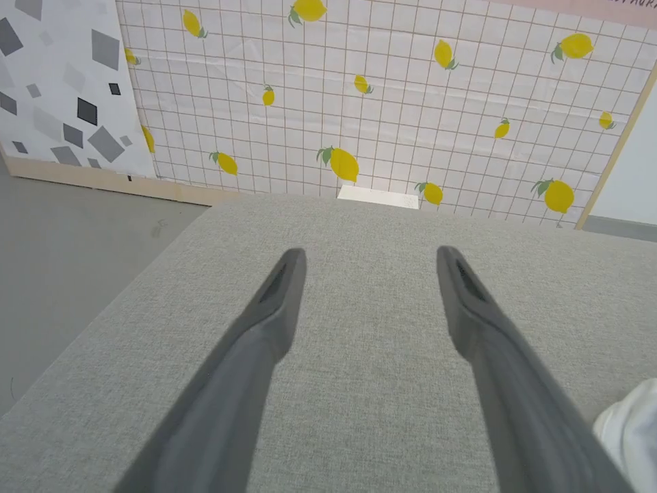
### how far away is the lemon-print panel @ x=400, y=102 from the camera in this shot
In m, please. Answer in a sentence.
The distance between the camera and the lemon-print panel @ x=400, y=102 comes out to 0.754 m.

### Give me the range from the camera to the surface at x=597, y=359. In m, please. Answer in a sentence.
The depth of the surface at x=597, y=359 is 0.222 m.

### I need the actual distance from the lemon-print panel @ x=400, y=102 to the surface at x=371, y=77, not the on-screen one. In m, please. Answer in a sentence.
A string stretched from the lemon-print panel @ x=400, y=102 to the surface at x=371, y=77 would measure 0.085 m.

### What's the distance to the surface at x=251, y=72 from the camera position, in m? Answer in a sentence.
From the lens, the surface at x=251, y=72 is about 0.781 m away.

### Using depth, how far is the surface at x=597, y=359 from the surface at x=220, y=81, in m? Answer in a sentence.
The surface at x=220, y=81 lies at a distance from the surface at x=597, y=359 of about 0.877 m.

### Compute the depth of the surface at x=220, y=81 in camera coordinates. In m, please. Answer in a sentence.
The surface at x=220, y=81 lies at roughly 0.807 m from the camera.

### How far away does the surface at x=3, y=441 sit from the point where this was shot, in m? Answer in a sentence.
From where the picture was taken, the surface at x=3, y=441 is about 0.198 m away.

